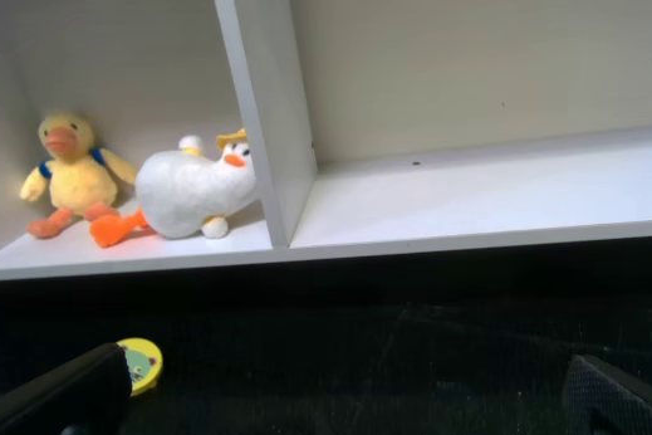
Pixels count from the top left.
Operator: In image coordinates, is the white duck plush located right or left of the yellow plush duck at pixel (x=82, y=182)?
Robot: right
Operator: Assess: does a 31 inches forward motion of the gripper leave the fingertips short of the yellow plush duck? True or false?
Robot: false
